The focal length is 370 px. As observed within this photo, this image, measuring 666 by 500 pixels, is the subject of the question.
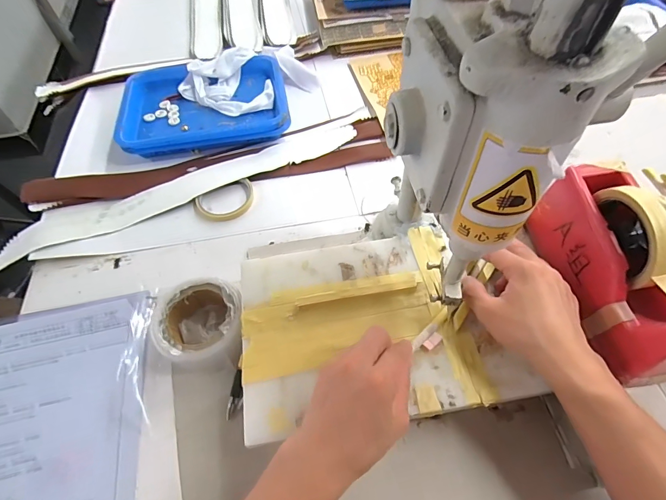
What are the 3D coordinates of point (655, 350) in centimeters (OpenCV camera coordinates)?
(26.5, 8.3, 30.2)

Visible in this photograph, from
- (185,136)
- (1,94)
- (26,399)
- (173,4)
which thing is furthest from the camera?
(1,94)

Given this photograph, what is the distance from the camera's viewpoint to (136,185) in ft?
1.89

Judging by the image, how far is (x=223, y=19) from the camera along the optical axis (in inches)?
31.71

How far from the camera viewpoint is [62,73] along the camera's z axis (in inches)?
72.34

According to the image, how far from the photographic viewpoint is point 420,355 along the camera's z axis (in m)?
0.37

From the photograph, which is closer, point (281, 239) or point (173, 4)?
point (281, 239)

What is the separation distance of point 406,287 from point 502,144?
0.23 meters

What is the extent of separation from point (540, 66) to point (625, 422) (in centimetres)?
27.1

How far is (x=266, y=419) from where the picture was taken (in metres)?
0.34

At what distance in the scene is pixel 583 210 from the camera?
0.36 m

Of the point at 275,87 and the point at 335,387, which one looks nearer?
the point at 335,387

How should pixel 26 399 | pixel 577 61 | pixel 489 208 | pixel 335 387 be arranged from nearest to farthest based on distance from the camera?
1. pixel 577 61
2. pixel 489 208
3. pixel 335 387
4. pixel 26 399

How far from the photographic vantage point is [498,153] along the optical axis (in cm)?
20.3

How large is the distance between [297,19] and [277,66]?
22.1 centimetres

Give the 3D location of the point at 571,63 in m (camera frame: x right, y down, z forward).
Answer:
(0.107, -0.083, 0.165)

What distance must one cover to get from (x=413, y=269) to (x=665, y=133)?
0.44 meters

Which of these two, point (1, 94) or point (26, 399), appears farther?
point (1, 94)

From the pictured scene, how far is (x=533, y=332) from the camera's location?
0.31m

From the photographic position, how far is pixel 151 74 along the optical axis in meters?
0.69

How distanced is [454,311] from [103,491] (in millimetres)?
388

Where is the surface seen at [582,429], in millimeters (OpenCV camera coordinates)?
(203, 146, 300)

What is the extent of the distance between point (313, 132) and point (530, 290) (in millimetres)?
451
